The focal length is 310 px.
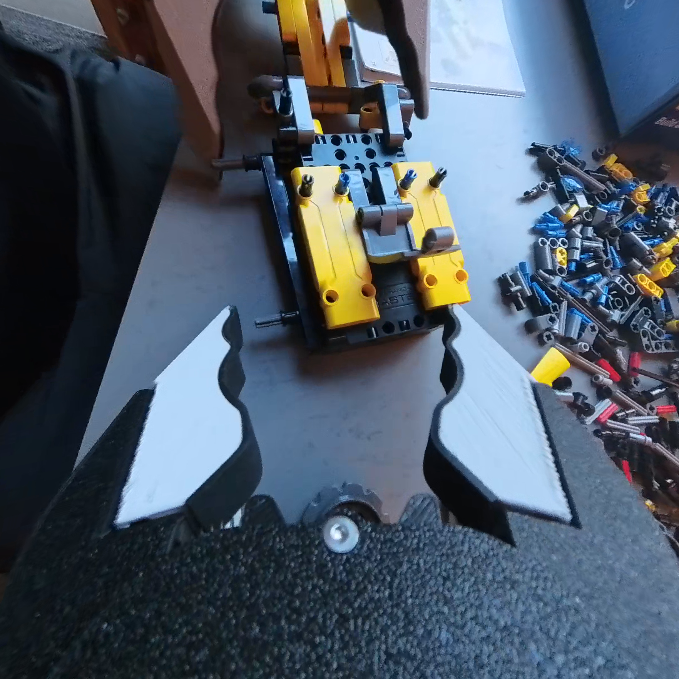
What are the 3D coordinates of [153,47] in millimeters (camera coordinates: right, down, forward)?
(-496, -783, 825)

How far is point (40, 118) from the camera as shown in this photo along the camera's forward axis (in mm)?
208

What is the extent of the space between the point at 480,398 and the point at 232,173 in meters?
0.164

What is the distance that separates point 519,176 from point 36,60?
366 millimetres

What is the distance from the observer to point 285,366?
0.152 m

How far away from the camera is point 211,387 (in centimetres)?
8.7

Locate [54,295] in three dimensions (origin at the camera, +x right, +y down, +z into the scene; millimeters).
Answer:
(-189, -30, 208)

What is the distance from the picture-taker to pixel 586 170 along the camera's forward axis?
21.5cm

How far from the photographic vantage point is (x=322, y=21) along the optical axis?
174 millimetres

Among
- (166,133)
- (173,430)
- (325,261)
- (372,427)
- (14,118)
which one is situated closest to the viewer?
(173,430)

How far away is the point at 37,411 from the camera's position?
0.649 feet

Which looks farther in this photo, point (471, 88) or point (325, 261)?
point (471, 88)

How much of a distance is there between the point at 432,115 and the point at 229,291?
17.8cm

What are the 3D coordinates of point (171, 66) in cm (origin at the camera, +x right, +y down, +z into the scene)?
(-6.8, -11.2, 12.6)

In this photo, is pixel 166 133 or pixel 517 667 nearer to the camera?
pixel 517 667

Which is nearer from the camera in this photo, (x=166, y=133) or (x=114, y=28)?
(x=166, y=133)

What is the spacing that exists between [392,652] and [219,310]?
0.139m

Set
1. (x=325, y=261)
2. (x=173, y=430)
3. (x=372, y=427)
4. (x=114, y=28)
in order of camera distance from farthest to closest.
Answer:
1. (x=114, y=28)
2. (x=372, y=427)
3. (x=325, y=261)
4. (x=173, y=430)

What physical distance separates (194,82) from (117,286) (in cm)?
15.6

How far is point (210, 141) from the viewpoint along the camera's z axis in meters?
0.144

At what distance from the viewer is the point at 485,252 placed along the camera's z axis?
190mm

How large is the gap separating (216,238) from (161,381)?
0.093 metres

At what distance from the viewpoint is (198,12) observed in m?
0.117
